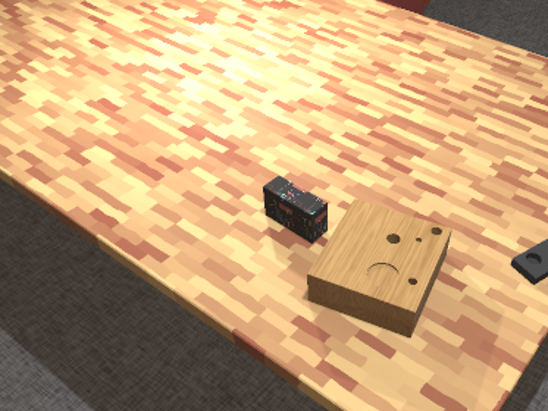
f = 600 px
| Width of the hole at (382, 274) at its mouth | 0.043 meters |
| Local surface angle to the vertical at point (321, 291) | 0° |
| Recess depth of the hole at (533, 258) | 0.011 meters |
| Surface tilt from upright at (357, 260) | 90° |
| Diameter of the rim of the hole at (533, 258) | 0.023 meters |
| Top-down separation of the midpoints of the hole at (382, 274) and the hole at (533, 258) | 0.237 meters |
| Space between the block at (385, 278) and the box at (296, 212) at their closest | 0.031 meters |
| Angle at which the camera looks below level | 43° |
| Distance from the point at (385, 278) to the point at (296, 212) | 0.180 meters |
